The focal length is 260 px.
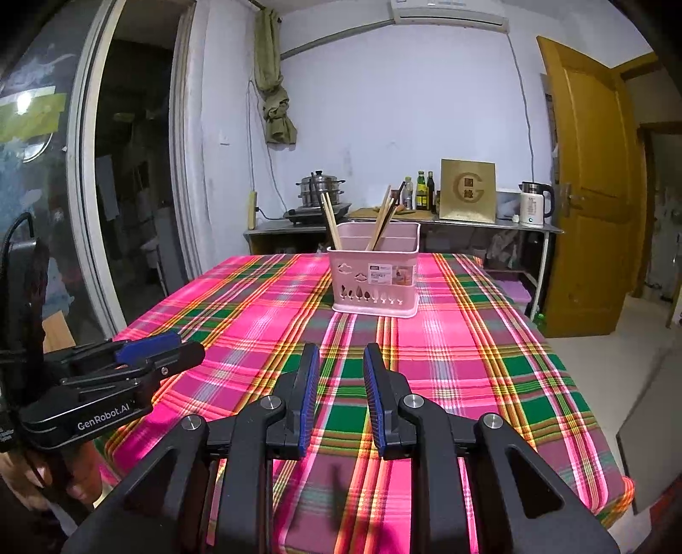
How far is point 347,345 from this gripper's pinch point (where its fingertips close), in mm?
230

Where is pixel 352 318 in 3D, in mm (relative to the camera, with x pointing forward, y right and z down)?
(426, 22, 52)

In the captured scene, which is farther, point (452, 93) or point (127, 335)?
point (452, 93)

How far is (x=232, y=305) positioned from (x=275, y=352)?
0.20 m

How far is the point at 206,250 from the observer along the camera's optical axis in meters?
1.28

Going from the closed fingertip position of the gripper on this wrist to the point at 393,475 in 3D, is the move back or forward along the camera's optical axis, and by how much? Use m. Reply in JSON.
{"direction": "forward", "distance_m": 0.043}

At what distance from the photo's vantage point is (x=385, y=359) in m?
0.32

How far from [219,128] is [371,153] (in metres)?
0.98

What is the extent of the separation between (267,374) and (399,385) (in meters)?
0.26

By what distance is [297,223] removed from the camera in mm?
1467

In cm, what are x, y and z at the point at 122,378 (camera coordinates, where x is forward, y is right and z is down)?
(10.2, -12.0, 5.1)

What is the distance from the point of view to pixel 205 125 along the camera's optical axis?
3.464 feet

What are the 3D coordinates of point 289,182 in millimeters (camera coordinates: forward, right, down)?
(1806, -369, -764)

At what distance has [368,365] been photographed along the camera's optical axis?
0.10m

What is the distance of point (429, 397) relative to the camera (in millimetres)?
250

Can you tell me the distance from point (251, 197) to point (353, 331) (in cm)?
133.8

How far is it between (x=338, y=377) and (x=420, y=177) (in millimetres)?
1545

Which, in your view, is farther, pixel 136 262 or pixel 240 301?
pixel 136 262

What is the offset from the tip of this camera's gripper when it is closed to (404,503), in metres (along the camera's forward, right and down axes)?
(0.015, 0.049, 0.130)

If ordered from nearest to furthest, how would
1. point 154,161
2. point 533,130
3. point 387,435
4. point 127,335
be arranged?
point 387,435 < point 127,335 < point 533,130 < point 154,161

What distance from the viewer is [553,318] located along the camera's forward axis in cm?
122.0

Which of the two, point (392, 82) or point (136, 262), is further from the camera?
point (136, 262)

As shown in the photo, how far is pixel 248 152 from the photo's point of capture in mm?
1399

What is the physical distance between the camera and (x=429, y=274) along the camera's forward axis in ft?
1.91

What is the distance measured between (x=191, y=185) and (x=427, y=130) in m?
1.45

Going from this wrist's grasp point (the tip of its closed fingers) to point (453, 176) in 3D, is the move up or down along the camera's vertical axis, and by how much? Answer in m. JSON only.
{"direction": "up", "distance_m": 0.570}

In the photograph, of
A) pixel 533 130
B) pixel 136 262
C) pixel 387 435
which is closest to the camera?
pixel 387 435
